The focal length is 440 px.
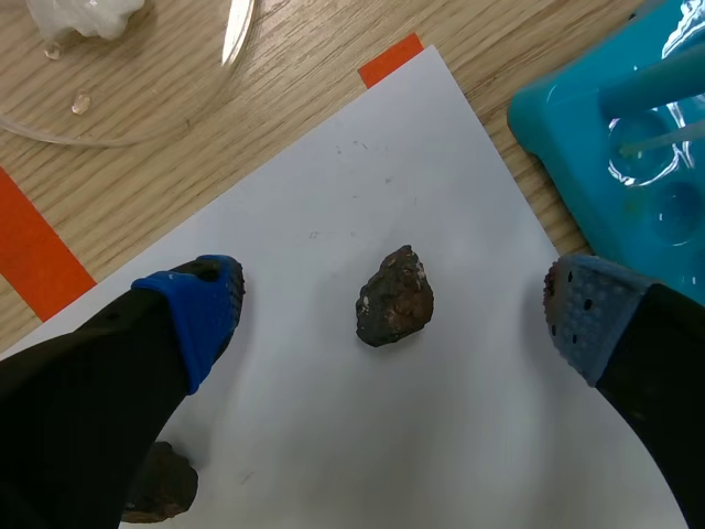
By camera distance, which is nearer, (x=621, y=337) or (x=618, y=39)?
(x=621, y=337)

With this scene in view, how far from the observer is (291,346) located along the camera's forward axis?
13.1cm

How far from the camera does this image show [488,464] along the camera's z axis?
0.462 feet

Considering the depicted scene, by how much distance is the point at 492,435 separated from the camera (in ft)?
0.457

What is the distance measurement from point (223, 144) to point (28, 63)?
0.179ft

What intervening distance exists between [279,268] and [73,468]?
0.072 m

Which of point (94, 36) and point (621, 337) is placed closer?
point (621, 337)

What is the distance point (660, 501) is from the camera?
5.79 inches

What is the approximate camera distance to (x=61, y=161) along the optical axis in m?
0.119

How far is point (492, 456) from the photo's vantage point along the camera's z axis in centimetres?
14.0

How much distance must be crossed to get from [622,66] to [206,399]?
0.148m

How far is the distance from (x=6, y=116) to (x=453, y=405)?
0.500ft

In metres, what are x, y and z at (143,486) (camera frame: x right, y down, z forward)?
(-0.059, 0.059, 0.118)

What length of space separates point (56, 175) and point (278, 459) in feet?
0.345

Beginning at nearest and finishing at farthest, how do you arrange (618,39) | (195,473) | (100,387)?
(100,387) → (618,39) → (195,473)

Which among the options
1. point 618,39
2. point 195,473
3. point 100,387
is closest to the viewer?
point 100,387

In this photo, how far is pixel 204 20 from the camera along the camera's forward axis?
116mm

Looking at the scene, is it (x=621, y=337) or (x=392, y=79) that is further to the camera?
(x=392, y=79)

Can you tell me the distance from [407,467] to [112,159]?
12.8 centimetres

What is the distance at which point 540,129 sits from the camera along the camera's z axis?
115mm

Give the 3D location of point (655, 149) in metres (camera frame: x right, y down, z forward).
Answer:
(0.079, -0.033, 0.113)

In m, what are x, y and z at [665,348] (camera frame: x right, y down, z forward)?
(0.056, 0.014, 0.078)

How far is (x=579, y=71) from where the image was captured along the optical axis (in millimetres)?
110
